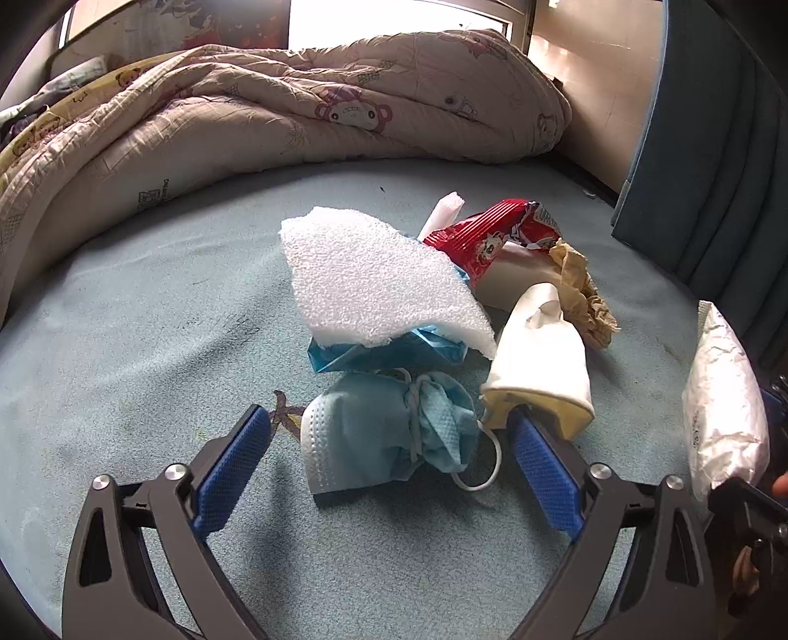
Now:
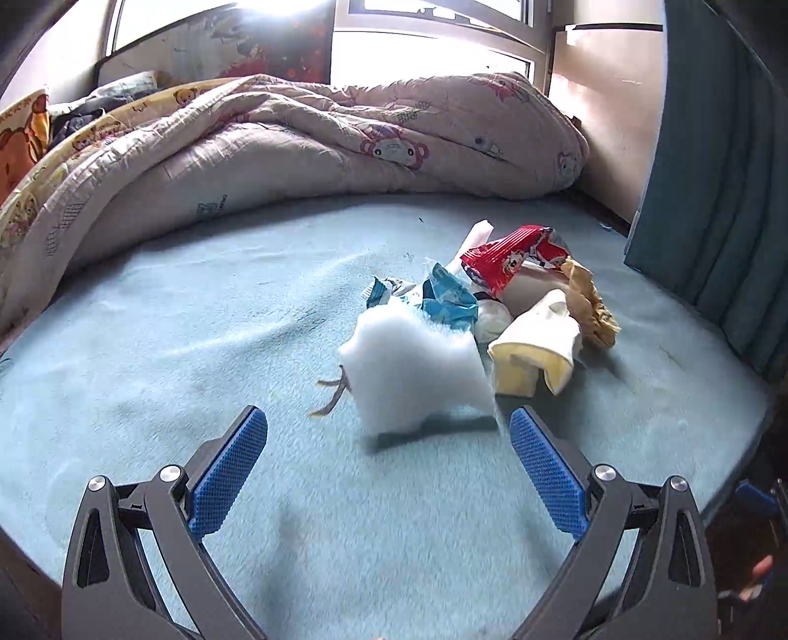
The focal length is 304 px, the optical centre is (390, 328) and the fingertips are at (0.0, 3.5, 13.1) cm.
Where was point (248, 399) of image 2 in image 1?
[177, 439]
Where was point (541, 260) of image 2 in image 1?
[524, 241]
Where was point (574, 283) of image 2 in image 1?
[567, 274]
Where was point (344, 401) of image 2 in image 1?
[280, 441]
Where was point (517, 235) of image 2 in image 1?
[494, 212]
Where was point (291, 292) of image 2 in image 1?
[224, 293]
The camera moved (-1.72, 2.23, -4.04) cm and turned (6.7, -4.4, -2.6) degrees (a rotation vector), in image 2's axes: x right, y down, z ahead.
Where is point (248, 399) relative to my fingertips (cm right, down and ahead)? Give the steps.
Same point in image 1: (177, 439)
Lens distortion: too large to triangulate
Depth by eye ≈ 15.2 cm
Right of the camera ≈ -7.9 cm
Down from the camera ≈ 4.0 cm
From the fingertips = (right, down, depth) − fingertips = (-7.9, 4.0, 15.2) − (0.0, 3.5, 13.1) = (-7.9, 0.5, 2.1) cm
If I closed now, would that point be between the fingertips? no
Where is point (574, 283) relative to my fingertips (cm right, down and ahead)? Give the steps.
Same point in image 1: (567, 274)
Lens distortion: noticeable, but triangulation still works here
Corrected for the turn = (567, 274) rotated by (-6.7, 4.4, 2.6) degrees = (599, 317)
Disparity in y = 317 − 283 = 34 px
Pixels from centre = 317 − 328 = -11 px
Depth = (focal length × move down − pixels from centre × move ahead) / disparity = (304 × 2.23 − (-11) × (-4.04)) / 34 = (677.92 − 44.44) / 34 = 633.48 / 34 = 18.6 cm
Right of the camera ≈ 13.1 cm
Down from the camera ≈ -3.1 cm
From the fingertips = (right, down, depth) − fingertips = (13.1, -3.1, 18.6) − (0.0, 3.5, 13.1) = (13.1, -6.6, 5.5) cm
If I closed now, would that point be between the fingertips? no
